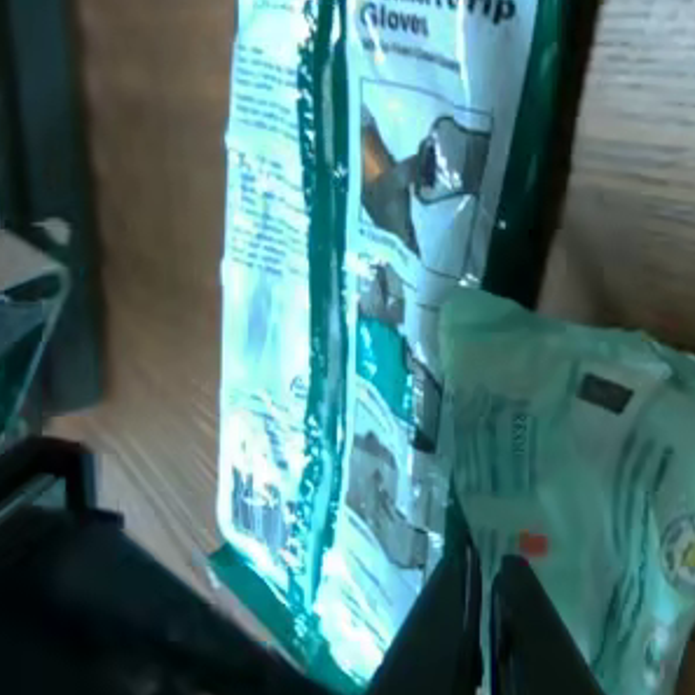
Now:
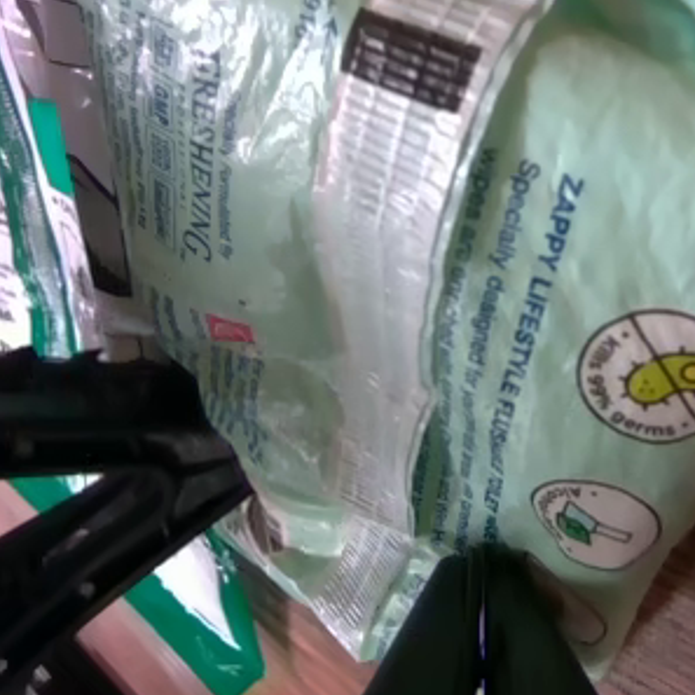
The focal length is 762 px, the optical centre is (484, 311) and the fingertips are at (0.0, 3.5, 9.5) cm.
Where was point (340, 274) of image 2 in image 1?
[578, 500]
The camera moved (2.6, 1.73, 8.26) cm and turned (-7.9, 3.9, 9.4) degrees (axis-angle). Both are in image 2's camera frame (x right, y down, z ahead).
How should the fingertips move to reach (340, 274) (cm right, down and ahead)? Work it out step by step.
Match in image 1: (578, 500)
Lens distortion: small
With the camera's turn undone = (578, 500) rotated by (7.9, -3.9, -9.4) degrees = (545, 378)
Shift in x = 545 - 340 = 205 px
Pixels from centre = 545 - 484 = 61 px
Depth = (focal length * move right - pixels from centre * move ahead) / shift = (762 * 2.6 - 61 * 8.26) / 205 = (1981.2 - 503.86) / 205 = 1477.34 / 205 = 7.2 cm
Right of the camera = (x - centre x) * depth / focal length = (340 - 484) * 7.2 / 762 = -1.4 cm
Down from the camera = (y - centre y) * depth / focal length = (274 - 311) * 7.2 / 762 = -0.3 cm
Offset = (right, down, depth) - fingertips = (-1.4, -0.3, 7.2) - (0.0, 3.5, 9.5) = (-1.4, -3.8, -2.3) cm
Between the fingers? no
